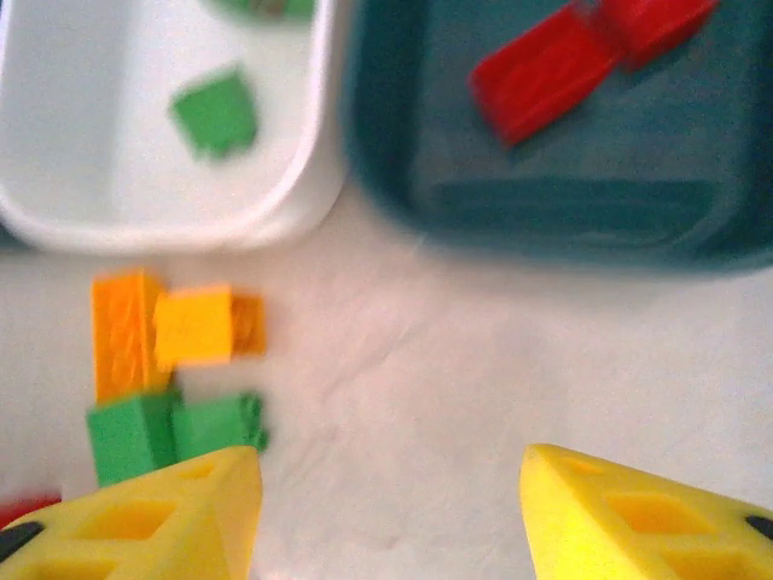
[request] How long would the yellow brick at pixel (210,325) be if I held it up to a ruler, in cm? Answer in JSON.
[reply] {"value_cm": 4.8}
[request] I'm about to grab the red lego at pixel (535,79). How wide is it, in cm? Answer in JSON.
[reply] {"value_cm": 3.5}
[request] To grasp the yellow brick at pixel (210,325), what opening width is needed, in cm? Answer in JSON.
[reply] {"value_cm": 3.3}
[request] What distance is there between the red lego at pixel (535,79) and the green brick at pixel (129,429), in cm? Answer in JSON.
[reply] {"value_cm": 23.5}
